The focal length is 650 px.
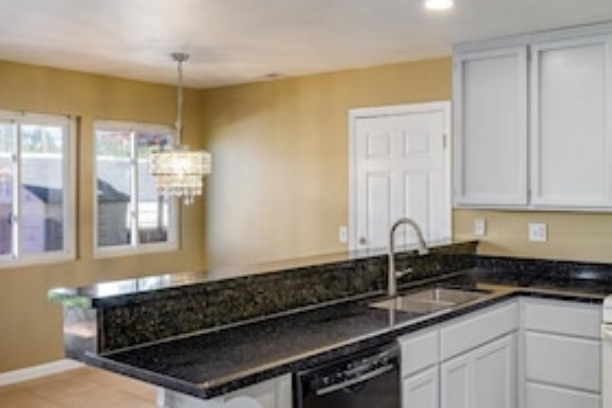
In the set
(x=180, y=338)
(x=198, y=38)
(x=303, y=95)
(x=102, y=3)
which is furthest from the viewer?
(x=303, y=95)

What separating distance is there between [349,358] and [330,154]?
10.3ft

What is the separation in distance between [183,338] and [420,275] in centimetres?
171

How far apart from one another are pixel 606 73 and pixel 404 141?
1.67 m

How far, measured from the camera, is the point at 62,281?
18.3 ft

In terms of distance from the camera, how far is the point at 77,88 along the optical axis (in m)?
5.69

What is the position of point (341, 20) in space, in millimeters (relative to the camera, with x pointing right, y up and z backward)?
(219, 1073, -3756)

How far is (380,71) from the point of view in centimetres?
509

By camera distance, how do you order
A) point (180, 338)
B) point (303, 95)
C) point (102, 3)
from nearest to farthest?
point (180, 338) → point (102, 3) → point (303, 95)

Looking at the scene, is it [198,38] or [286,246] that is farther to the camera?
[286,246]

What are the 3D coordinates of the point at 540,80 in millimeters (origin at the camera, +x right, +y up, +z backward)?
(1491, 787, -3917)

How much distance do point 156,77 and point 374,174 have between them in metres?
2.21

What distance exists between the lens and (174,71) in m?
5.60

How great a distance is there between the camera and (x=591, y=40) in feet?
12.0

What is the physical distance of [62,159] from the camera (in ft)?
18.6

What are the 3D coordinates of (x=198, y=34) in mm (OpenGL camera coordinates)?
(-653, 1077, -4174)

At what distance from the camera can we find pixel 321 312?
10.3 feet

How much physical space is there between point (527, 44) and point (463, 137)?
0.73 metres

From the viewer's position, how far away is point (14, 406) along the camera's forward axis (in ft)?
15.7

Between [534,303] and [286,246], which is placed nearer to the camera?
[534,303]

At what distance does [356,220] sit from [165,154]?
165cm

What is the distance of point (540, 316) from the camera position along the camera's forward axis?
3578 mm

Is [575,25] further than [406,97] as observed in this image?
No
